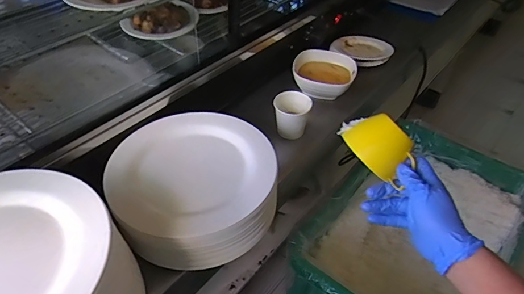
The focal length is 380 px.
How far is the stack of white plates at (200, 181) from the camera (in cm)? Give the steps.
Opposite edges: (103, 191), (277, 191)
Real size ~ 27.0 cm
Apparent size = 277 - 103 = 174 px
Distance = focal length * real size / apparent size = 380 * 27.0 / 174 = 59.0 cm
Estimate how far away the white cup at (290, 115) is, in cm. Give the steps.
Opposite edges: (292, 90), (292, 140)
Real size ~ 9.6 cm
Apparent size = 140 - 90 = 50 px
Distance = focal length * real size / apparent size = 380 * 9.6 / 50 = 73.0 cm
